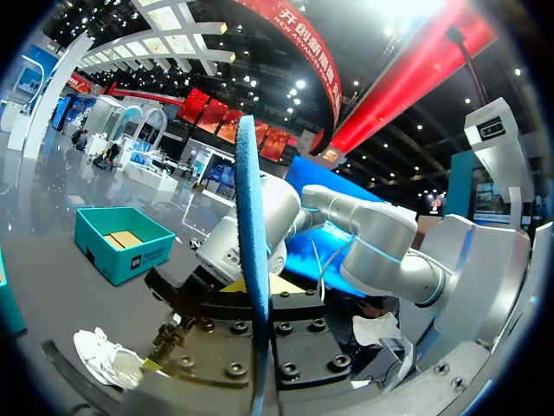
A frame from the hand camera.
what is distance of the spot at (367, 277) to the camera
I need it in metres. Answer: ~0.296m
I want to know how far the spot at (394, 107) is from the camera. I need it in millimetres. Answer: ~3240mm
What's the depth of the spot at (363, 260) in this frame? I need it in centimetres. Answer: ~30.6cm
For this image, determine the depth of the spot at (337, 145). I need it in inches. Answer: ~238.4in
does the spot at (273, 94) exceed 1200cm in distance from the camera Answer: no
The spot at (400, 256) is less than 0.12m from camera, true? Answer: no
